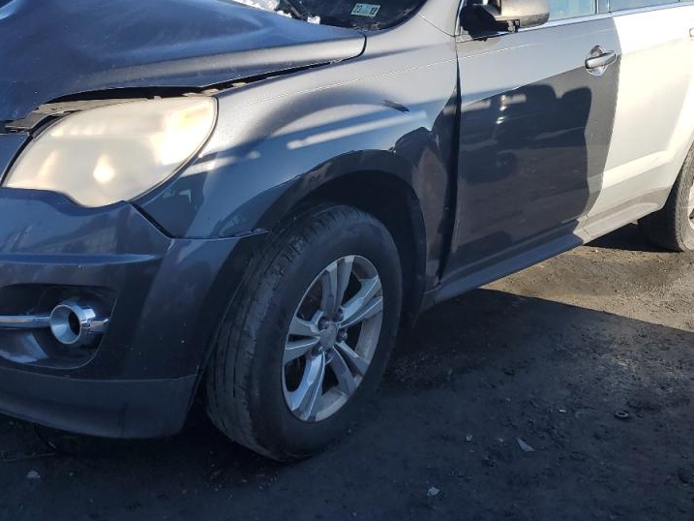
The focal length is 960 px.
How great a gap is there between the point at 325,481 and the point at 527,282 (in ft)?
7.37

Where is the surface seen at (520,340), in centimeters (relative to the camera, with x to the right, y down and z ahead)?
(74, 34, 425)

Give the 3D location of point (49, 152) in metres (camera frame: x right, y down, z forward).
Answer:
(-0.81, -0.29, 2.54)

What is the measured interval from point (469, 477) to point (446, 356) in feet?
2.86

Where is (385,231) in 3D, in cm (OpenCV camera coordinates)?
(12, -9, 313)

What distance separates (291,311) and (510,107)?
1314 mm

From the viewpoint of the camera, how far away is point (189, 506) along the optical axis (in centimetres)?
285

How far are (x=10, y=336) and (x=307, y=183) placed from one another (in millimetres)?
932

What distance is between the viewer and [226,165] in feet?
8.49

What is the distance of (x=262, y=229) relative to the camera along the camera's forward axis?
2.65 meters

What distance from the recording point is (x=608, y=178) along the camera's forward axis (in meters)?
4.39

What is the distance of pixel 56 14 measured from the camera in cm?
284

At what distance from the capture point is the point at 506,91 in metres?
3.55

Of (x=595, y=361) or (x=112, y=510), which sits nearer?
(x=112, y=510)

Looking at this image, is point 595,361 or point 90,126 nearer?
point 90,126

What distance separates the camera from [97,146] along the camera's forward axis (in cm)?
254

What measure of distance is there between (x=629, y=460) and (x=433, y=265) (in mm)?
938

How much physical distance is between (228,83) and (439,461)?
1.44 meters

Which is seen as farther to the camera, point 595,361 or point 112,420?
point 595,361

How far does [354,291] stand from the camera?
3.16 meters

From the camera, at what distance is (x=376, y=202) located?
3220mm
